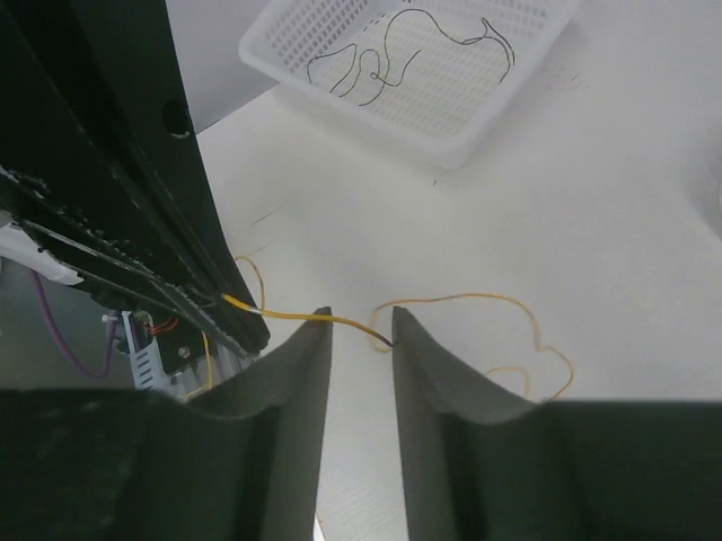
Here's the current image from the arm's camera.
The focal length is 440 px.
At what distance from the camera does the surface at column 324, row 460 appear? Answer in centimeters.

43.7 centimeters

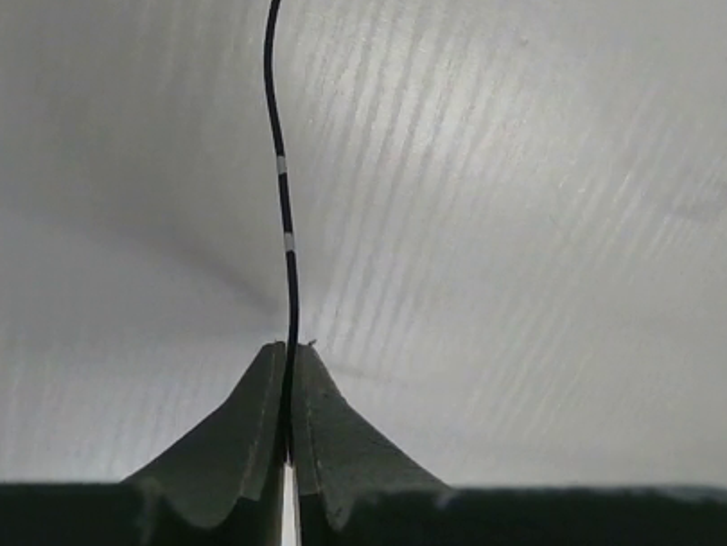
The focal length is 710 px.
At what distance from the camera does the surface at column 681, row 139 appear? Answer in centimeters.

16.5 centimeters

